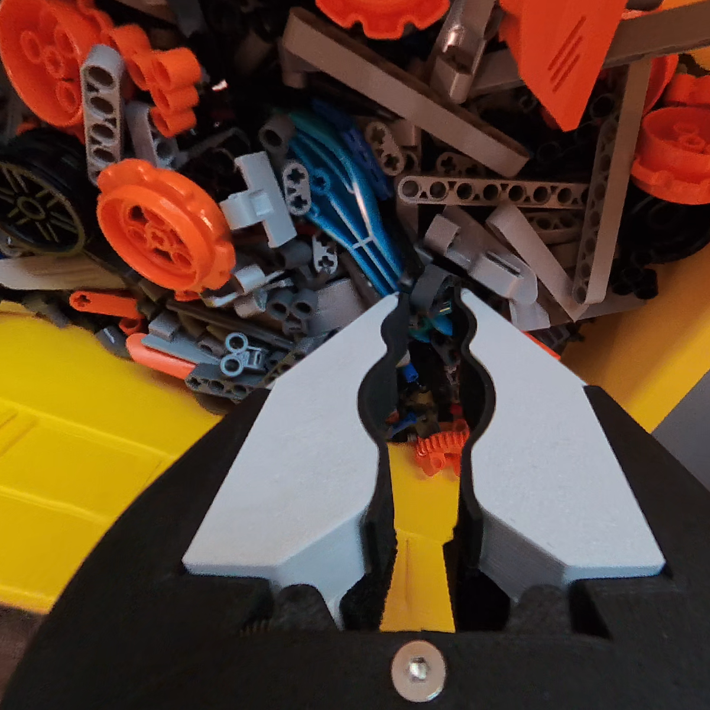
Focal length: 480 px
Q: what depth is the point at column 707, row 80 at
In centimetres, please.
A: Roughly 12.2 cm.
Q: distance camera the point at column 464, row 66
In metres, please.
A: Roughly 0.118 m.
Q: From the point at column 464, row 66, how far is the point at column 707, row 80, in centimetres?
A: Roughly 7.5 cm.
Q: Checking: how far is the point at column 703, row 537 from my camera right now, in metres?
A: Roughly 0.060 m.
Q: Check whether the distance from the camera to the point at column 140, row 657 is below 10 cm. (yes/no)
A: Yes.
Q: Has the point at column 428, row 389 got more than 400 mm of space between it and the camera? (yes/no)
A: No.
